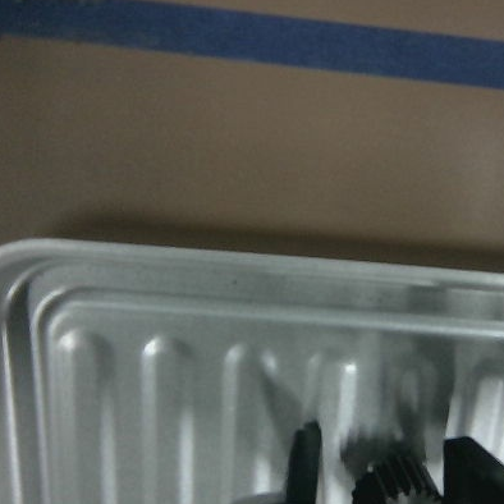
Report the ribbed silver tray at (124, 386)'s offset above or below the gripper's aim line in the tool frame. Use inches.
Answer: Around 1.1 in up, I think.
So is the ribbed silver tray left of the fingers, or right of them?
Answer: The answer is left.
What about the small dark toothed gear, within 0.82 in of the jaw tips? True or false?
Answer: false
